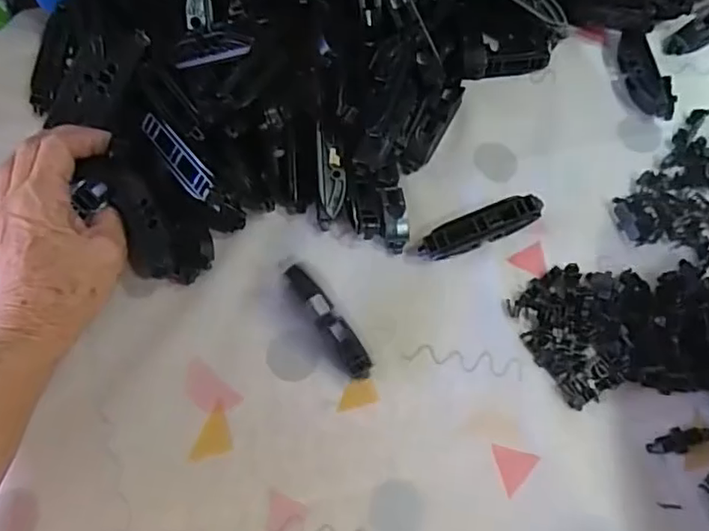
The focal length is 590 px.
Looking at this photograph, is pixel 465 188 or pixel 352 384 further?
pixel 465 188

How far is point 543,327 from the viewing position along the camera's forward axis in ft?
1.18

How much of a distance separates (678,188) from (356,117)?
222mm

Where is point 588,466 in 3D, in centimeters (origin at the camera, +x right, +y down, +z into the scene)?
(13.1, 11.2, 32.8)

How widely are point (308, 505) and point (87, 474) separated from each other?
0.405ft

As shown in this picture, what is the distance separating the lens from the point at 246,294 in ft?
1.23

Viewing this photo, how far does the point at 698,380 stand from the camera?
34.5 cm

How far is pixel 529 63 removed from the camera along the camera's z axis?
1.434 ft

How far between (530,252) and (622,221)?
2.56 inches

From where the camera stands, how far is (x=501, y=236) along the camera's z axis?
0.38m

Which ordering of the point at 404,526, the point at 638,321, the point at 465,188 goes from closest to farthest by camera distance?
the point at 404,526
the point at 638,321
the point at 465,188

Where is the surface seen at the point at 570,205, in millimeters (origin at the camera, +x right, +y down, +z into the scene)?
(146, -41, 399)

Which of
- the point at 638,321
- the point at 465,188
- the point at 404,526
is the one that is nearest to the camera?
the point at 404,526

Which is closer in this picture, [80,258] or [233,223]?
[80,258]

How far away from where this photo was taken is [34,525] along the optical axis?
31.6 cm

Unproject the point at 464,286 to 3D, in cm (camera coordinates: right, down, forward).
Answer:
(6.9, 1.3, 37.0)

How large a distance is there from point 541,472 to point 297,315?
0.545ft

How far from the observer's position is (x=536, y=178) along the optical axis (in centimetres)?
40.6

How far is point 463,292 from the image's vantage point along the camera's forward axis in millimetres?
369

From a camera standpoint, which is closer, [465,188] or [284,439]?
[284,439]

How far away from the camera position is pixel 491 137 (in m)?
0.42

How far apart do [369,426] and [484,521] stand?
0.262 feet

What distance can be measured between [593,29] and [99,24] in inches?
14.28
